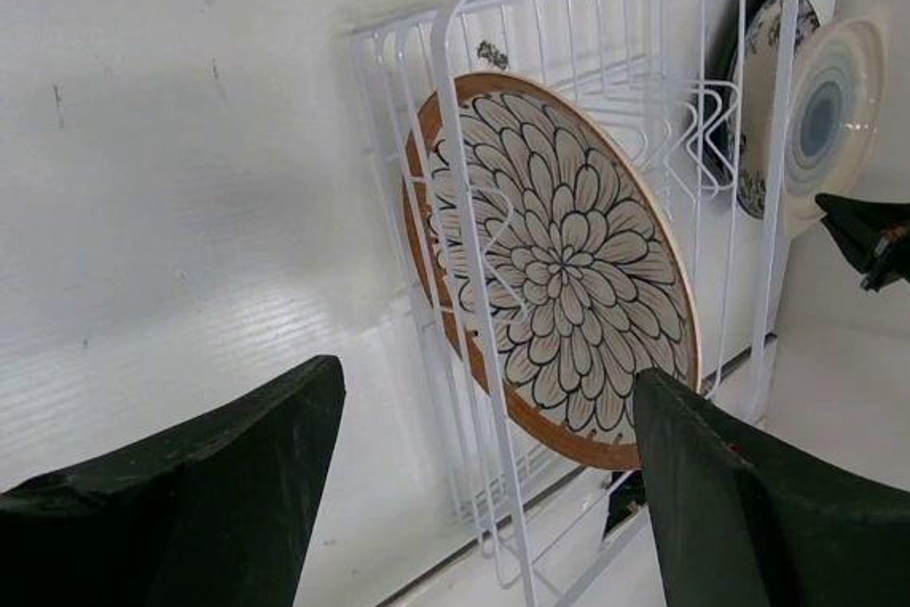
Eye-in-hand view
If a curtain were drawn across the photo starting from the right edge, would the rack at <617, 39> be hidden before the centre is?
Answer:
Yes
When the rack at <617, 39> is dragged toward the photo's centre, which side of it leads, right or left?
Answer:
Left
